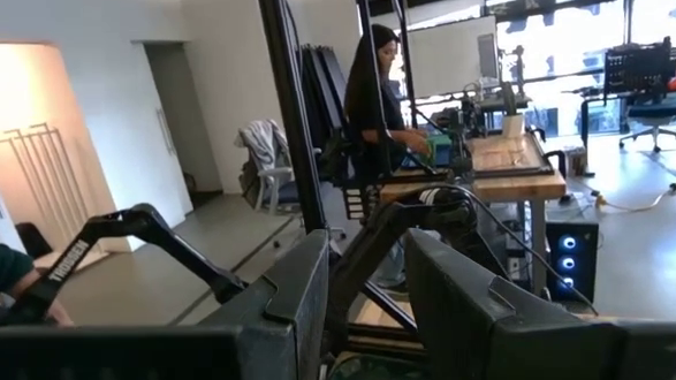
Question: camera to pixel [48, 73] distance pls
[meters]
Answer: 3.287 m

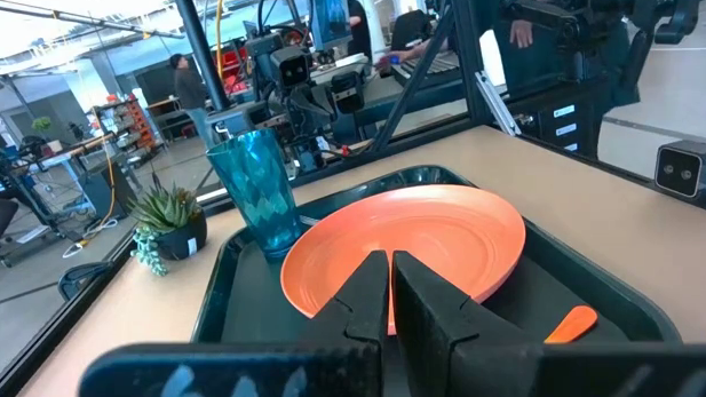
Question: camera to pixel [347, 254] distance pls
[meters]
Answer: 0.463 m

